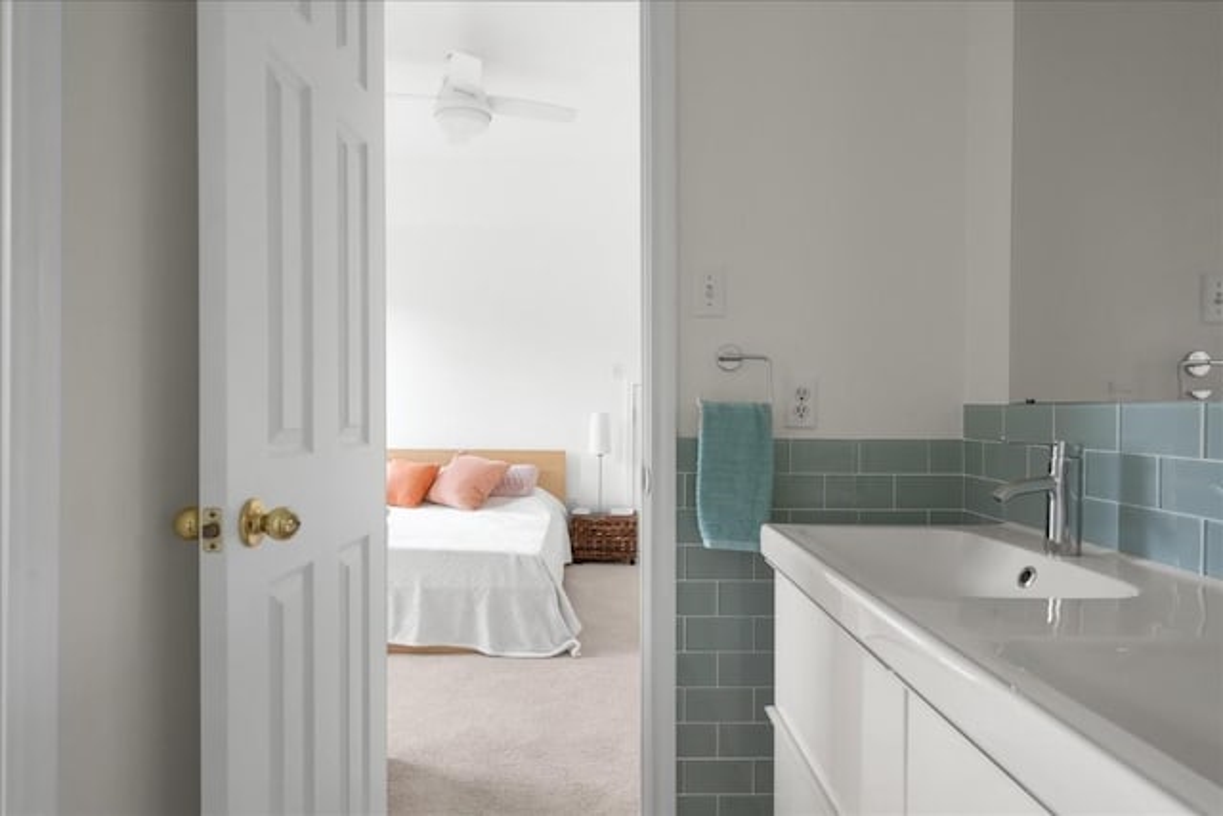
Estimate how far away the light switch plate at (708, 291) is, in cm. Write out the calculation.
Edges: (708, 267), (708, 317)
True size ≈ 11.8 cm
Size in pixels = 317 - 267 = 50 px
Focal length ≈ 720 px
Distance from the camera = focal length · true size / size in pixels = 720 · 11.8 / 50 = 169.9 cm
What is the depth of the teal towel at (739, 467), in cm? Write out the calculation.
Edges: (736, 402), (732, 551)
True size ≈ 33.9 cm
Size in pixels = √((736 - 732)² + (551 - 402)²) = 149 px
Distance from the camera = focal length · true size / size in pixels = 720 · 33.9 / 149 = 163.8 cm
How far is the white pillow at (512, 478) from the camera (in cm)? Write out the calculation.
Edges: (497, 485), (537, 485)
True size ≈ 29.3 cm
Size in pixels = 537 - 497 = 40 px
Distance from the camera = focal length · true size / size in pixels = 720 · 29.3 / 40 = 527.4 cm
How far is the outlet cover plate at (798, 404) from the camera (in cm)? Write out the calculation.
Edges: (800, 379), (800, 429)
True size ≈ 11.9 cm
Size in pixels = 429 - 379 = 50 px
Distance from the camera = focal length · true size / size in pixels = 720 · 11.9 / 50 = 171.4 cm
